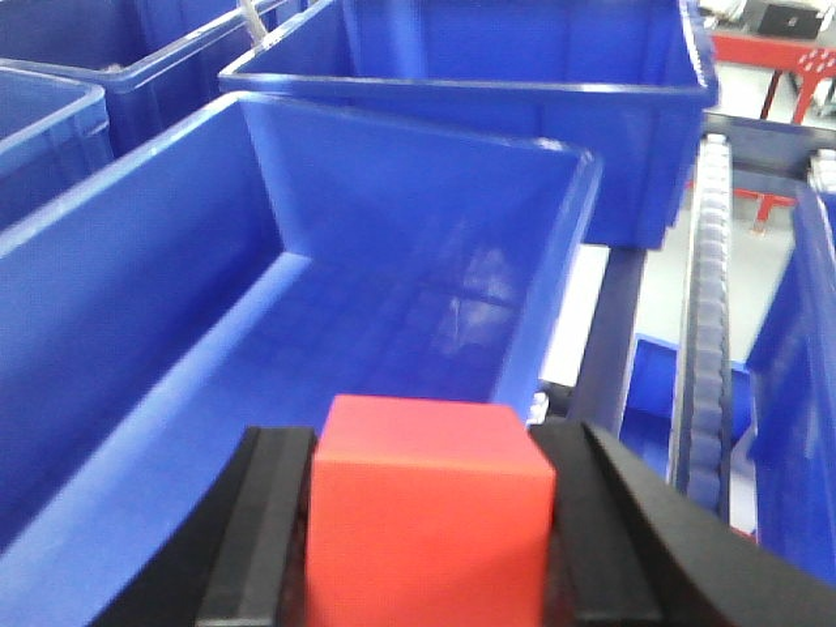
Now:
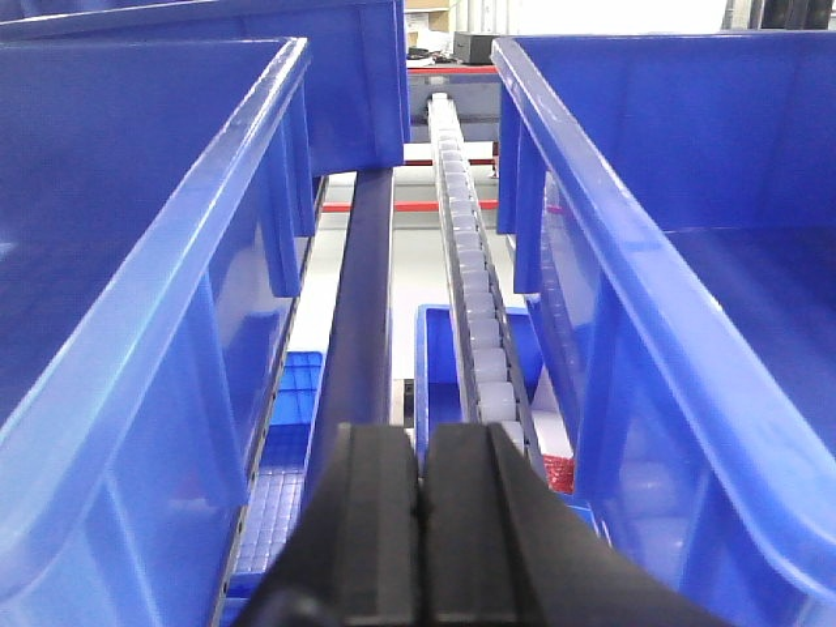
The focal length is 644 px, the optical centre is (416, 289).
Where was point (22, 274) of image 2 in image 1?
[315, 296]
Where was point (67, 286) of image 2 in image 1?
[347, 320]
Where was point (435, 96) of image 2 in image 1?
[711, 137]
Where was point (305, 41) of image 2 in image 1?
[602, 163]
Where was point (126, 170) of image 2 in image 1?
[410, 227]
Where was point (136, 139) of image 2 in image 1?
[426, 206]
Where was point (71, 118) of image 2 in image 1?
[378, 179]
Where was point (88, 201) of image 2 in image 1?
[374, 243]
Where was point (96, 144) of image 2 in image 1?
[392, 203]
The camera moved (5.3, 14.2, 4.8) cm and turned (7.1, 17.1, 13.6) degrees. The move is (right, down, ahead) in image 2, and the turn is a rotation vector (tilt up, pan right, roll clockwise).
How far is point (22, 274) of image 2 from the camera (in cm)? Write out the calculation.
In image 1: (315, 296)
Lens distortion: small
Without the rotation = (315, 296) rotated by (-7.1, -17.1, -13.6) degrees = (116, 432)
Shift in y = 432 - 274 = 158 px
Pixels from centre = 432 - 289 = 143 px
Depth = (focal length · move down - pixels from centre · move ahead) / shift = (644 · 14.2 - 143 · 4.8) / 158 = (9144.8 - 686.4) / 158 = 8458.4 / 158 = 53.5 cm
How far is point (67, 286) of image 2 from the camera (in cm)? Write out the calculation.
In image 1: (347, 320)
Lens distortion: small
Without the rotation = (347, 320) rotated by (-7.1, -17.1, -13.6) degrees = (159, 448)
Shift in y = 448 - 286 = 162 px
Pixels from centre = 448 - 289 = 159 px
Depth = (focal length · move down - pixels from centre · move ahead) / shift = (644 · 14.2 - 159 · 4.8) / 162 = (9144.8 - 763.2) / 162 = 8381.6 / 162 = 51.7 cm
